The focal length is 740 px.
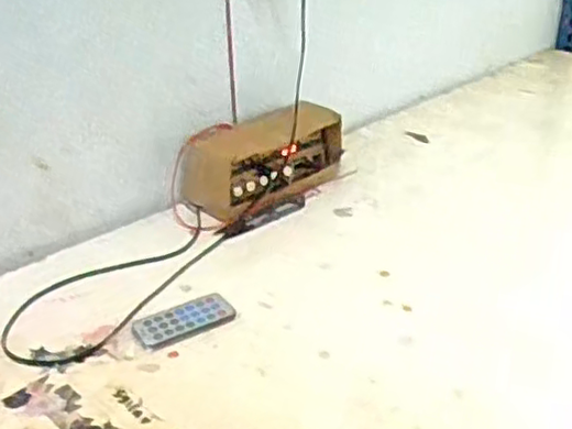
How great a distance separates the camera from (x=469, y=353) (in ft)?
1.982

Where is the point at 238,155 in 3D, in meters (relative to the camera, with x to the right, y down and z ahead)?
(-0.053, -0.065, 0.822)

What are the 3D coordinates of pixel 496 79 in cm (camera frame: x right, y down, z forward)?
(32.5, -20.8, 113.4)

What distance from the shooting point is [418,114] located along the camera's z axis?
1.020 meters

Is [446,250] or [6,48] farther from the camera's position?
[446,250]

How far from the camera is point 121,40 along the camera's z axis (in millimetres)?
720

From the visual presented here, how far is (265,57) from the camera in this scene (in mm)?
848

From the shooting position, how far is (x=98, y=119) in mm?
729

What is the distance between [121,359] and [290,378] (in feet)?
0.458

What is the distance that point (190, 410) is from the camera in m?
0.549

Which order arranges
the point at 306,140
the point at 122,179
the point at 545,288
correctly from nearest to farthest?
the point at 545,288 → the point at 122,179 → the point at 306,140

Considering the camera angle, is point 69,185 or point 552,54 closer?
point 69,185

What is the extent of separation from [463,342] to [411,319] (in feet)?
0.160

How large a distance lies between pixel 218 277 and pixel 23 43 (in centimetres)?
27.1

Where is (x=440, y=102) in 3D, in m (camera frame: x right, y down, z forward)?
(0.223, -0.161, 1.061)

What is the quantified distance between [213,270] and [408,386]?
0.742 feet

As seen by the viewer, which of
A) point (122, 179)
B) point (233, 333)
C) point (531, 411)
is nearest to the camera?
point (531, 411)

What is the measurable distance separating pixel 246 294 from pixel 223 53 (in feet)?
0.934

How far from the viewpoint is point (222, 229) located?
0.766 m

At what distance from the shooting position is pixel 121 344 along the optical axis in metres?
0.609

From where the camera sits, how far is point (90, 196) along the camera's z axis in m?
0.747

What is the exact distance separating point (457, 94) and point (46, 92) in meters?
0.624

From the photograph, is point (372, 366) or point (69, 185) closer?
point (372, 366)
